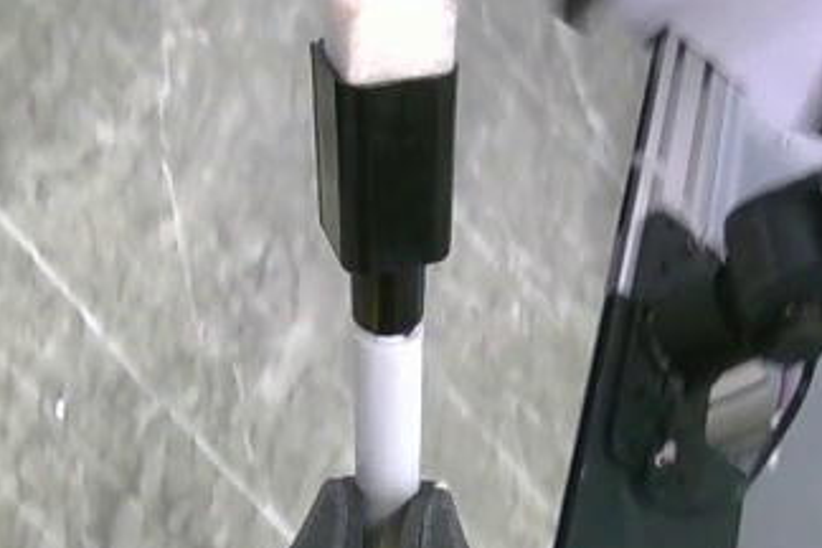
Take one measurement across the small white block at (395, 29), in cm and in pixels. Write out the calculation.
Actual size: about 1.2 cm
Endpoints: (328, 29), (455, 29)
Size in pixels = 455 - 328 = 127 px
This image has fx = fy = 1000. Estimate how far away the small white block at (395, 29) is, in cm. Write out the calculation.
Depth = focal length * actual size / size in pixels = 1000 * 1.2 / 127 = 9.4 cm
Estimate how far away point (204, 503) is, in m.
0.424
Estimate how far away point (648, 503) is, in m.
0.572
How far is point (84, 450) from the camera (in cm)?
40.2
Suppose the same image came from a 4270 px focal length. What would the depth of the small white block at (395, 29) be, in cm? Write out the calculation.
Depth = focal length * actual size / size in pixels = 4270 * 1.2 / 127 = 40.3 cm
